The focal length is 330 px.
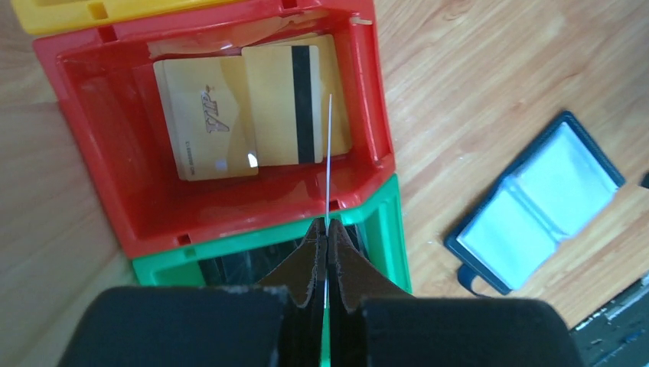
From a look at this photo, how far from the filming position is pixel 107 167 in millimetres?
179

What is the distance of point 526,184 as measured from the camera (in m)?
0.292

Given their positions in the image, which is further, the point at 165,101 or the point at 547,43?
the point at 547,43

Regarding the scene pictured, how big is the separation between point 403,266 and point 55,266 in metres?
0.223

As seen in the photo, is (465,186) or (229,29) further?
(465,186)

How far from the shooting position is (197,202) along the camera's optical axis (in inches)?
9.14

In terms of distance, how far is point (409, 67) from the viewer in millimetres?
258

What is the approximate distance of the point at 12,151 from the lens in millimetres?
134

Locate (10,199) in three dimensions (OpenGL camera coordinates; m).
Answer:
(-0.127, -0.005, -0.130)

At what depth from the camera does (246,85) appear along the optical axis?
0.768 feet

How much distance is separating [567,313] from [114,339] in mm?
454

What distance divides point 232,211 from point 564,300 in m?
0.365

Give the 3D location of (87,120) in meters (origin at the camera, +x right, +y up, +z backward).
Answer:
(-0.125, 0.034, -0.169)

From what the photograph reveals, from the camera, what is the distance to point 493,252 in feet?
1.000

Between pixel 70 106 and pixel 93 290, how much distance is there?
0.094 metres

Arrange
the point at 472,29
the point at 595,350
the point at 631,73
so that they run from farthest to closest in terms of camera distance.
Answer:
the point at 595,350 > the point at 631,73 > the point at 472,29

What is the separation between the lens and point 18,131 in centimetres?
13.9
